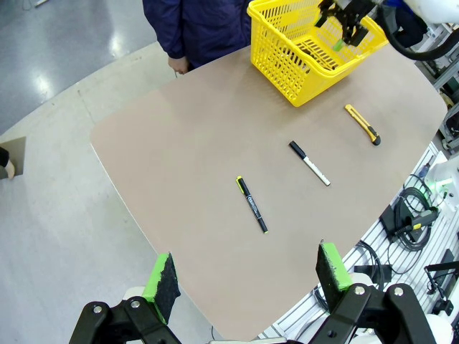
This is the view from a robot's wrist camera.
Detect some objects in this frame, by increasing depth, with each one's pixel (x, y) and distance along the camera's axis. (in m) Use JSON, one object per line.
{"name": "yellow plastic basket", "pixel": [297, 56], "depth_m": 0.517}
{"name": "white marker with black cap", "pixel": [292, 144], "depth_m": 0.601}
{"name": "yellow utility knife", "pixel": [374, 136], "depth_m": 0.646}

